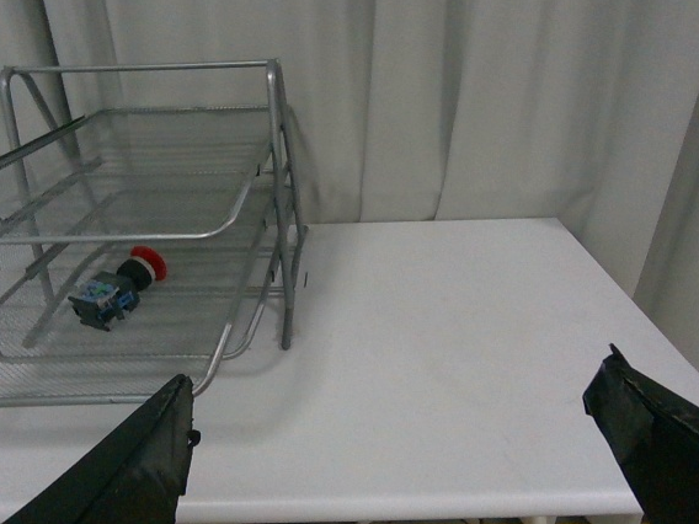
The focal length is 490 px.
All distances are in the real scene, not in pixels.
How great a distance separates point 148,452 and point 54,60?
698mm

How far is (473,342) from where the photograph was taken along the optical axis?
51.8 centimetres

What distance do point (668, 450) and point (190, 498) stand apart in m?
0.364

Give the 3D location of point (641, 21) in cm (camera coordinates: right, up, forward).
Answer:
(35.6, 29.4, 60.7)

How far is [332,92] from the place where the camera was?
2.134ft

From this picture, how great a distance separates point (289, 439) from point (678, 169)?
62.0 cm

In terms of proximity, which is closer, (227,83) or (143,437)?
(143,437)

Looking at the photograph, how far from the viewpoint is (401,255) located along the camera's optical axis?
667 mm

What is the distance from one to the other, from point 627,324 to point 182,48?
613 mm

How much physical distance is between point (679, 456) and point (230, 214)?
361 mm

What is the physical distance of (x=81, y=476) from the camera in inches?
2.71

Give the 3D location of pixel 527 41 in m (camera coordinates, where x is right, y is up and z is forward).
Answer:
(0.223, 0.277, 0.620)

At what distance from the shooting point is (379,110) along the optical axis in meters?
0.656

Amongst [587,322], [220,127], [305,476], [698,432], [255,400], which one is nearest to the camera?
[698,432]

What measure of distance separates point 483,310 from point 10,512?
0.479m

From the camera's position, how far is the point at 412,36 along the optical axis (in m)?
0.612

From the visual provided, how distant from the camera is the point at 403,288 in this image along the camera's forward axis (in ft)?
1.971

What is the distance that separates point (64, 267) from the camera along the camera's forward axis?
0.593 metres

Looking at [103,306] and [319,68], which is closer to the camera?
[103,306]

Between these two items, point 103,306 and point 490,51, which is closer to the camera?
point 103,306

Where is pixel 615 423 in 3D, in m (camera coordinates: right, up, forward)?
(0.051, -0.031, 0.094)

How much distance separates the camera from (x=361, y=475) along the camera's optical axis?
383mm

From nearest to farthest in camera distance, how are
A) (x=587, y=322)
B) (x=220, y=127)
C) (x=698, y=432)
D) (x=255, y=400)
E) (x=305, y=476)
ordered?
(x=698, y=432), (x=305, y=476), (x=255, y=400), (x=587, y=322), (x=220, y=127)
